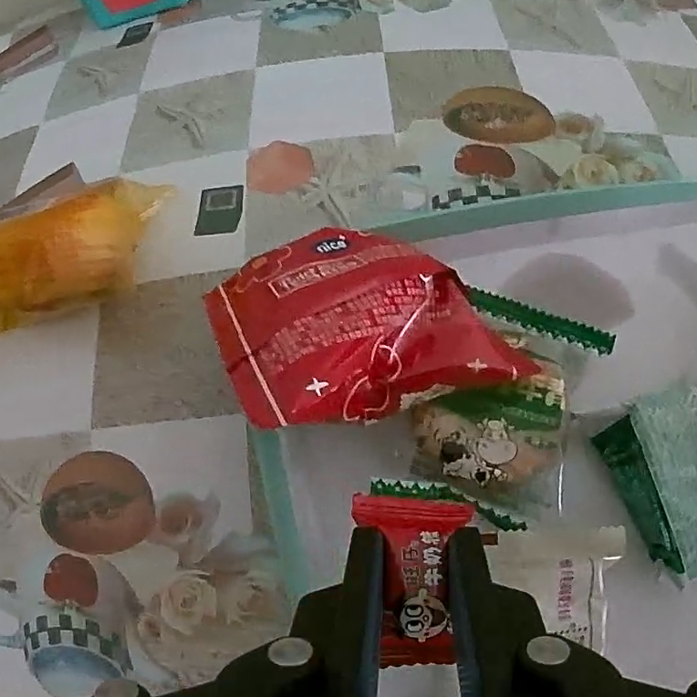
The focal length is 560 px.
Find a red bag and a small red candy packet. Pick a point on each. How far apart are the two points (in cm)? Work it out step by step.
Red bag: at (355, 330), depth ≈ 14.2 cm
Small red candy packet: at (414, 591), depth ≈ 11.5 cm
Difference in the image plane ≈ 6.0 cm
Depth difference = 14.2 - 11.5 = 2.7 cm
Distance = √(difference in the image plane² + depth difference²) = √(6.0² + 2.7²) = 6.6 cm
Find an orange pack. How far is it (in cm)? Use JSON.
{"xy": [46, 250], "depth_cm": 17.2}
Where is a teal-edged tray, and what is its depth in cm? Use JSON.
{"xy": [594, 199], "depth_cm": 19.3}
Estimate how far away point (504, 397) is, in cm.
17.3
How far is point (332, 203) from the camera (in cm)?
22.0
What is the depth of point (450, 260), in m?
0.207
